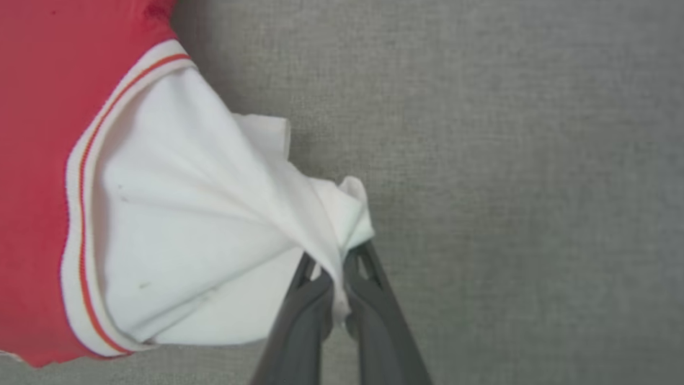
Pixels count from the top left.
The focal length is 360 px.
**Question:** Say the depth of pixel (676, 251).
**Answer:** 139 millimeters

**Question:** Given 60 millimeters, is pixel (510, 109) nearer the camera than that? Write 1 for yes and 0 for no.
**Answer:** 0

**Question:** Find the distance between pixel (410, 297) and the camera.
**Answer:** 151 millimeters

